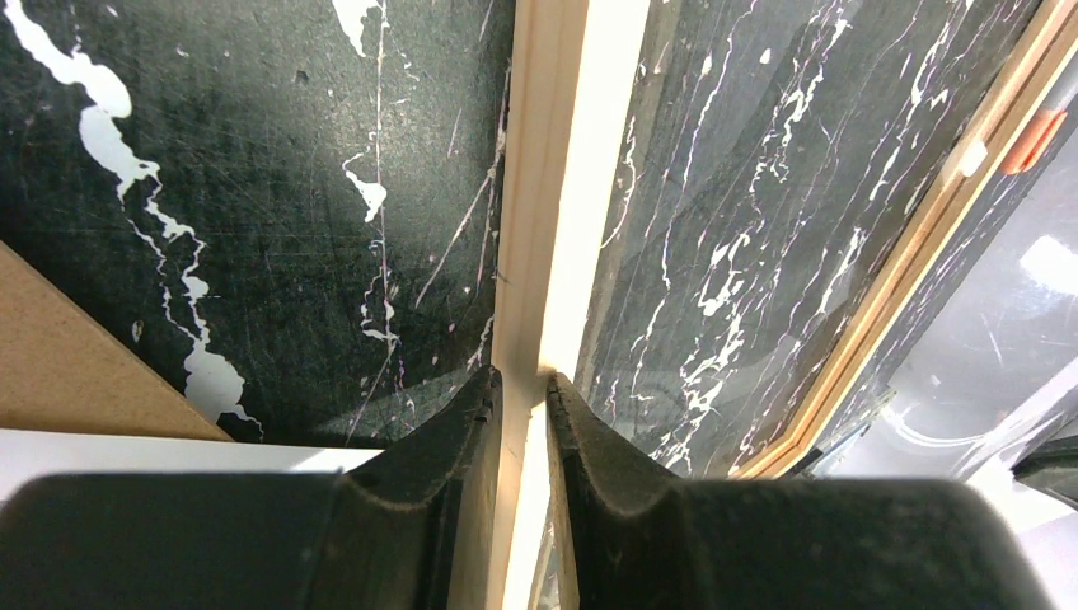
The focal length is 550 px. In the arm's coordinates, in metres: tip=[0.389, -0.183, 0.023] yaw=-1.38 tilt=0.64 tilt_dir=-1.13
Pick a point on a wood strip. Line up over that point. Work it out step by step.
Wood strip: at (1043, 54)
Spot straight below the gripper: (520, 375)
Gap right in the image: about 0.343 m
Gap up in the image: about 0.022 m
Image right, in the arm's axes = (cos(yaw), sin(yaw)) = (cos(-1.38), sin(-1.38)) = (0.190, -0.982)
Image up, in the arm's axes = (-sin(yaw), cos(yaw)) = (0.982, 0.190)
Move = gap right * image right + gap up * image up = 0.343 * (0.190, -0.982) + 0.022 * (0.982, 0.190) = (0.087, -0.333) m
Goal = tip + move = (0.389, -0.183) + (0.087, -0.333) = (0.476, -0.516) m
Length of the move = sqrt(0.087^2 + (-0.333)^2) = 0.344 m
Lined up before moving (within 0.02 m)? 0.344 >= 0.02, so no
